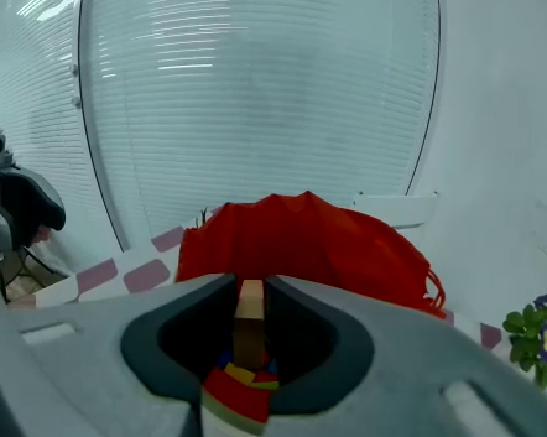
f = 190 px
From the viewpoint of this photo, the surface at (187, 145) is forty-seven centimetres away.
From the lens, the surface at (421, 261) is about twelve centimetres away.
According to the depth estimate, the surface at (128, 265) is thirty-one centimetres from the camera.
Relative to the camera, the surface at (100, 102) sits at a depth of thirty-six centimetres.
